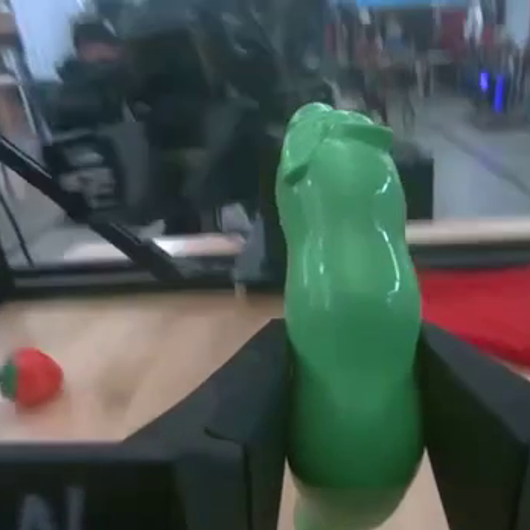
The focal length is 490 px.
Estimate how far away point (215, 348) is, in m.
0.469
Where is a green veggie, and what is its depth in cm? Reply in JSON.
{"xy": [344, 305], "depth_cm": 9.0}
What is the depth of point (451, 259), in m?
0.575
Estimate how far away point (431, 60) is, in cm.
401.8
